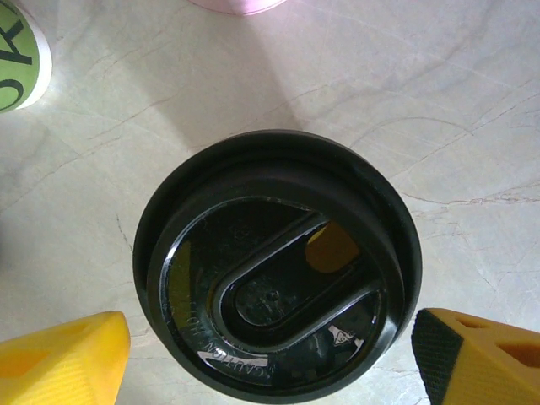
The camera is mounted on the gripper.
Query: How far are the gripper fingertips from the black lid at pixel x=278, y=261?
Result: Distance is 2.0 cm.
